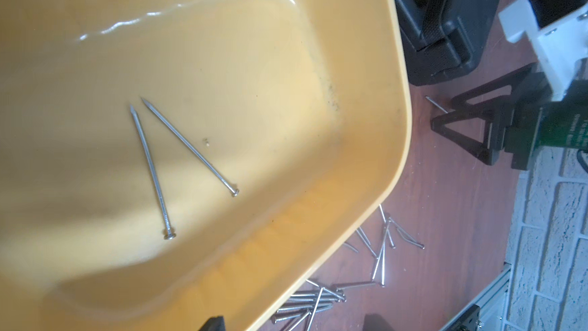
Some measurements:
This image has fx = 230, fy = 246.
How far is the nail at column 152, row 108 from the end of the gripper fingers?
~5.2 in
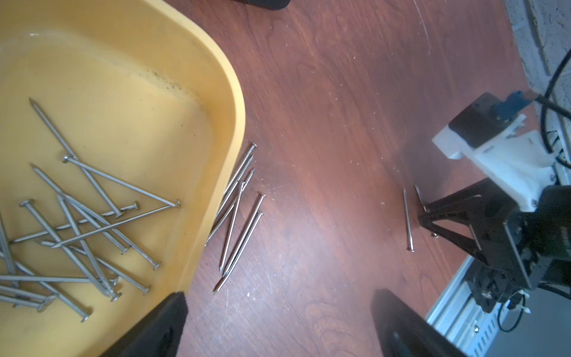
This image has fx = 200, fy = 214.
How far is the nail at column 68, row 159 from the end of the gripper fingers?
~6.5 in
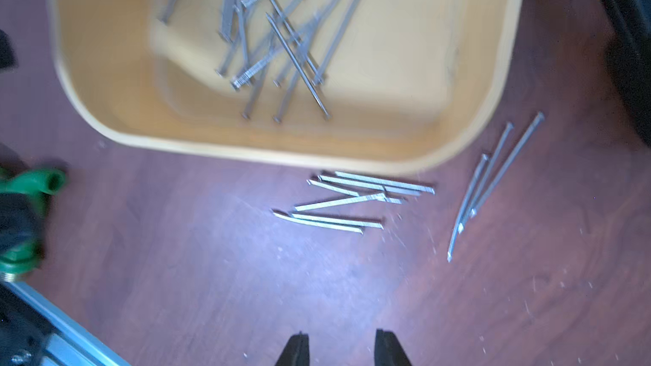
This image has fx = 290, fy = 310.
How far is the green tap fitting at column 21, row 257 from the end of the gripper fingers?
~13.2 in
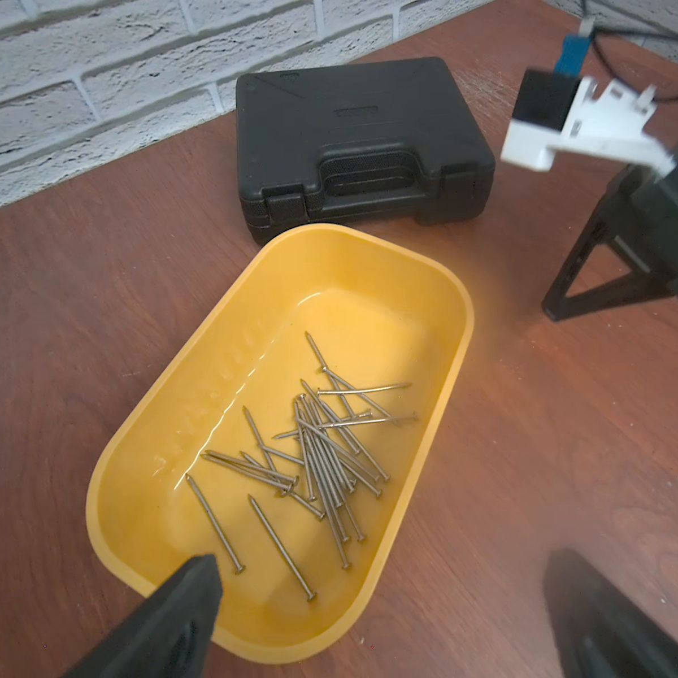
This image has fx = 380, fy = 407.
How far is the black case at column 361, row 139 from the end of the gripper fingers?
~13.6 in
